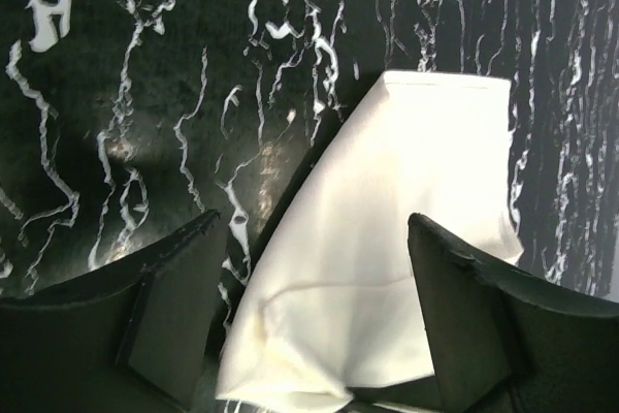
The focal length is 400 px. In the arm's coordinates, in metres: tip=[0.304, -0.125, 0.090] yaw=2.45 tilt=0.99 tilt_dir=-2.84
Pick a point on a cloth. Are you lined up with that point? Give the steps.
Cloth: at (328, 321)
Spot straight below the gripper: (221, 195)
Error right in the image ~ 0.073 m
Error up in the image ~ -0.090 m
Image right, in the arm's axes = (cos(yaw), sin(yaw)) = (cos(2.45), sin(2.45)) = (-0.770, 0.638)
Image up, in the arm's axes = (-sin(yaw), cos(yaw)) = (-0.638, -0.770)
Move = error right * image right + error up * image up = 0.073 * (-0.770, 0.638) + (-0.090) * (-0.638, -0.770) = (0.001, 0.116) m
New position = tip + move = (0.304, -0.125) + (0.001, 0.116) = (0.305, -0.009) m
Length of the move = sqrt(0.001**2 + 0.116**2) = 0.116 m
Lined up (within 0.02 m)? 0.116 >= 0.02, so no
